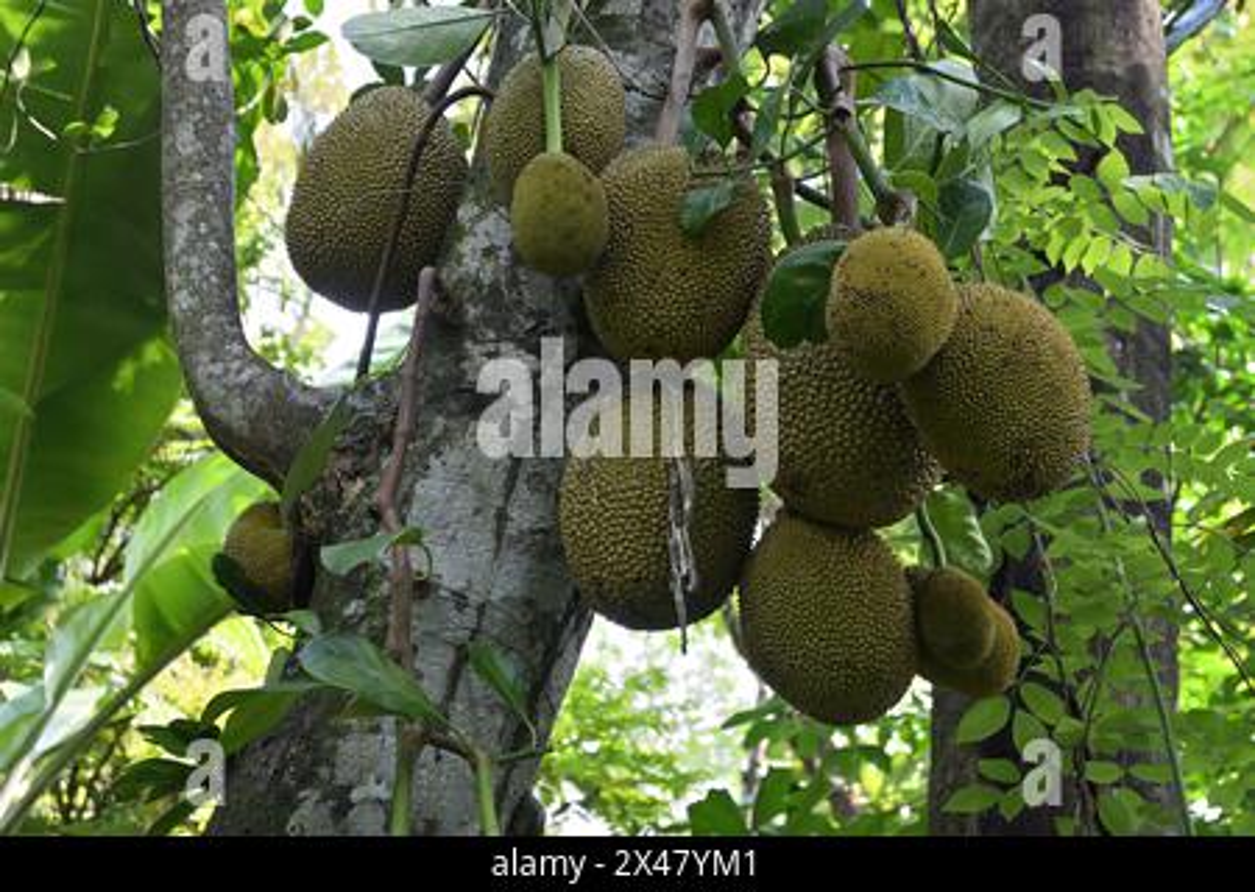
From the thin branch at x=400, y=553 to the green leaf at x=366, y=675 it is 0.31 meters.
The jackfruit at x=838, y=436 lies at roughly 3.45 meters from the camera.
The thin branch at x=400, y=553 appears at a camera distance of 3.30 meters.
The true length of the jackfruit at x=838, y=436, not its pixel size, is 0.35 meters.
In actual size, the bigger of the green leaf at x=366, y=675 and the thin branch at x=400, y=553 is the thin branch.
